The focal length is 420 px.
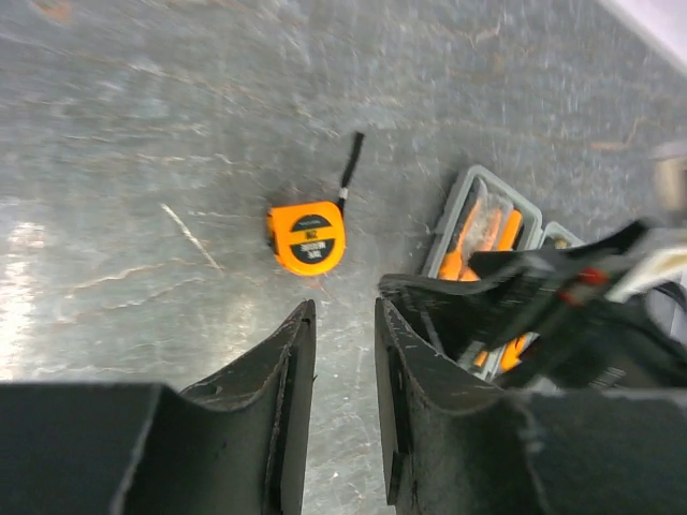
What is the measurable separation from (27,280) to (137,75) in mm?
156

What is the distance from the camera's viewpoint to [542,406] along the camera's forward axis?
3.3 centimetres

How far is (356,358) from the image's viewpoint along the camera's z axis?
1.287 ft

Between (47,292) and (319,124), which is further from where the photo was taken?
(319,124)

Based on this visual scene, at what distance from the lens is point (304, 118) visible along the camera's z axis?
1.140 ft

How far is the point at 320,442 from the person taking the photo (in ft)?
1.253

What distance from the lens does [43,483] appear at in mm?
30

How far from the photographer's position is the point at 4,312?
0.874 ft

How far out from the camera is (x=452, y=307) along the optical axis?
215 mm

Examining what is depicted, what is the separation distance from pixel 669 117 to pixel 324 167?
1.833 feet

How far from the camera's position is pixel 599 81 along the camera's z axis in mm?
523

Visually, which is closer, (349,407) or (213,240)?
(213,240)

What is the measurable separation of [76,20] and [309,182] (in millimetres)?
190

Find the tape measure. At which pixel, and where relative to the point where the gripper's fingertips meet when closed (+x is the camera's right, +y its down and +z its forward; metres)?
(308, 239), offset (-0.031, -0.035, 0.188)

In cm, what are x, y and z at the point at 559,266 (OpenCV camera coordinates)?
(8.5, 0.3, 17.0)

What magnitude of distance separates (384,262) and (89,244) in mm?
239

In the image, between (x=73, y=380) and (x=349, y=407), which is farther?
(x=349, y=407)

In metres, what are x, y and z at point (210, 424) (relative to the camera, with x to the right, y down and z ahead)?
(-0.015, 0.017, 0.044)
